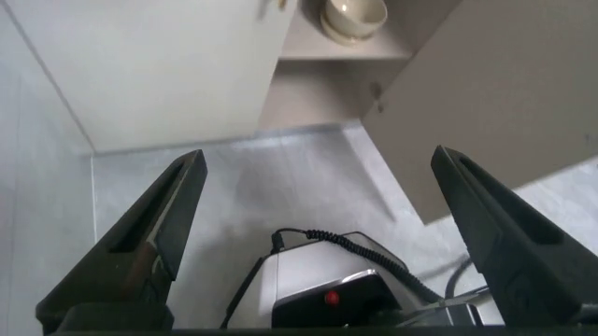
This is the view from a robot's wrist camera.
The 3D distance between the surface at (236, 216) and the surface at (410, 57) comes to 612 millimetres.
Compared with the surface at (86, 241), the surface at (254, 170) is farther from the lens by 345 millimetres.
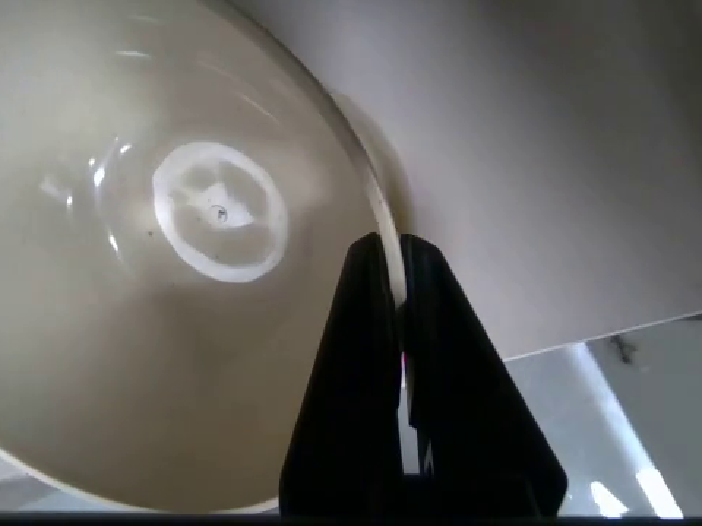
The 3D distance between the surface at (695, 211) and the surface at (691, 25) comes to 77 millimetres.
